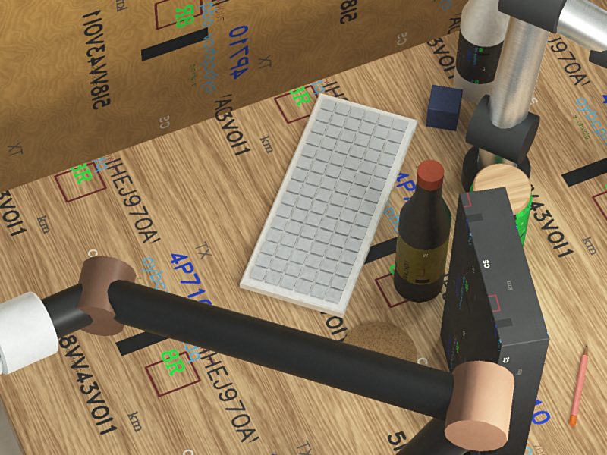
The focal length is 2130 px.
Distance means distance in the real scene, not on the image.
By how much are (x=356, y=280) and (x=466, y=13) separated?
35.5 cm

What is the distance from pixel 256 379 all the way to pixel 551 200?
44.2 cm

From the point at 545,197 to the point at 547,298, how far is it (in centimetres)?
14.6

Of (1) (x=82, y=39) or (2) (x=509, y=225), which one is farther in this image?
(1) (x=82, y=39)

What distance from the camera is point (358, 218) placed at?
101.67 inches

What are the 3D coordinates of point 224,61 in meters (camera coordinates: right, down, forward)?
(-0.111, -0.234, 2.990)

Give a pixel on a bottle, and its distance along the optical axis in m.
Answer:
(423, 237), 2.421 m

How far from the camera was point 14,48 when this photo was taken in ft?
9.09

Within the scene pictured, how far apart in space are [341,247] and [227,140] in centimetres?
22.0

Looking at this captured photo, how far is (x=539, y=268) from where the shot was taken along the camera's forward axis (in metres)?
2.57

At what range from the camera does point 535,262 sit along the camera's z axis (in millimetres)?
2571

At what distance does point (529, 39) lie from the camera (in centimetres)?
242.1

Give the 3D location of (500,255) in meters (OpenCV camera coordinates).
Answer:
(0.206, 0.029, 2.222)

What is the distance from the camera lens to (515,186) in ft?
8.13

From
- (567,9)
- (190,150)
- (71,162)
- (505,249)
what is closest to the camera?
(505,249)

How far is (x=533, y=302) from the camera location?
219.1cm

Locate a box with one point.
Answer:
(495,305)

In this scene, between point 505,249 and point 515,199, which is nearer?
point 505,249

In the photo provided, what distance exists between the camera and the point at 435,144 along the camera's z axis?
266.6 cm
